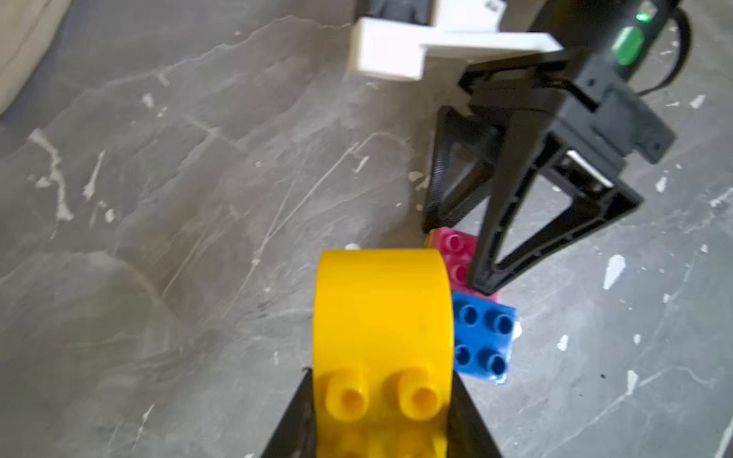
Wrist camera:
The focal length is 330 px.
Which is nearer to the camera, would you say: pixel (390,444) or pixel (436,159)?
In the comparison between pixel (390,444) and pixel (436,159), the closer to the camera is pixel (390,444).
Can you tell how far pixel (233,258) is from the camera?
Along the camera's viewing axis, pixel (233,258) is 22.0cm out.
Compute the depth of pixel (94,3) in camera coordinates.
Judging by eye, pixel (94,3) is 22.6cm from the camera.
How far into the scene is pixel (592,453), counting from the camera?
The distance from the camera to pixel (592,453) is 22.9cm.
